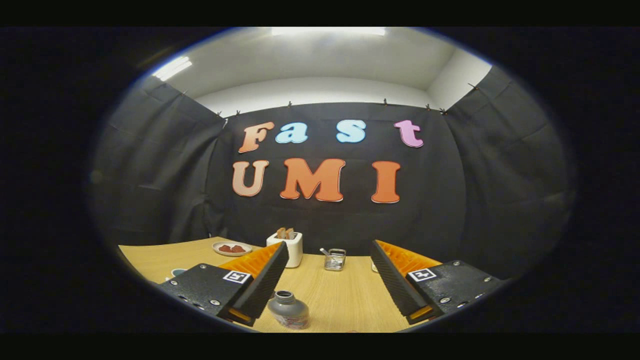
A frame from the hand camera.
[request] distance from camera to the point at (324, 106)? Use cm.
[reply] The range from the camera to the point at (324, 106) is 100.4 centimetres.
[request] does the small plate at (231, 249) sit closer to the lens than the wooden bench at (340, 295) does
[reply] no
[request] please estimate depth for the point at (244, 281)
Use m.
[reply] Along the camera's viewing axis, the point at (244, 281) is 0.066 metres out.
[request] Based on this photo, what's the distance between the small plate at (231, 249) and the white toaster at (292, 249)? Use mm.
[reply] The direct distance between the small plate at (231, 249) and the white toaster at (292, 249) works out to 390 millimetres.
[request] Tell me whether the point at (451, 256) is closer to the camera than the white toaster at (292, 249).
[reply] no
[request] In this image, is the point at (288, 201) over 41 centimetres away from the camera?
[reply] yes
